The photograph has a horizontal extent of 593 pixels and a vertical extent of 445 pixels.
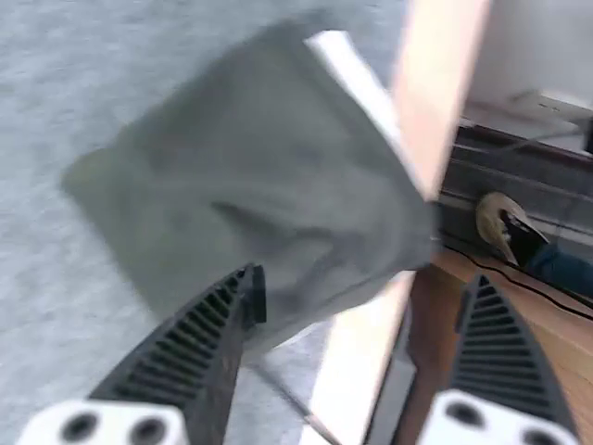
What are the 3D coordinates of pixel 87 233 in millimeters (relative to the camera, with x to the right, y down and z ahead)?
(-131, 11, 271)

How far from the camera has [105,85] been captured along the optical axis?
0.25 meters

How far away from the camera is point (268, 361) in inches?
10.72

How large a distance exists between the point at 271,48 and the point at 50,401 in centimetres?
27.4

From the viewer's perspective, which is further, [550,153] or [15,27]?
[550,153]

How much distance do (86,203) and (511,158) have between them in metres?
1.07

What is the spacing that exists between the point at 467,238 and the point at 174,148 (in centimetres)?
101.4

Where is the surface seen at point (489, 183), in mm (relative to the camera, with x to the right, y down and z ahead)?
(512, -85, 1089)

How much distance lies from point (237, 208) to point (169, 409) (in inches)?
7.19

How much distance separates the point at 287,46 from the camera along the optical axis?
23.9 cm

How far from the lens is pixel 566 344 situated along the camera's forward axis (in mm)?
264

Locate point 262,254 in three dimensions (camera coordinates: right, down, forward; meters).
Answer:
(-0.017, 0.023, 0.256)

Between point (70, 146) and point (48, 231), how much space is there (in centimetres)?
5.8

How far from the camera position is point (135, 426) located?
0.235 feet

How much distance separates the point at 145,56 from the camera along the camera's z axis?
0.810 ft

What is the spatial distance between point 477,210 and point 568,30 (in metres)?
0.54

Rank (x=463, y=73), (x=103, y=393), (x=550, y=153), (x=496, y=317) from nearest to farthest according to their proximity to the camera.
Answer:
(x=103, y=393)
(x=496, y=317)
(x=463, y=73)
(x=550, y=153)

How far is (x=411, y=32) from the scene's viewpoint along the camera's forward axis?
0.778 feet

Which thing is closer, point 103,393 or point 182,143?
point 103,393

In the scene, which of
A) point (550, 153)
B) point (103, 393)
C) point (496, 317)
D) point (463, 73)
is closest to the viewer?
point (103, 393)

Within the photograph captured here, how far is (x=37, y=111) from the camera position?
25.8 cm

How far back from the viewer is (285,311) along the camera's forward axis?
25.8cm
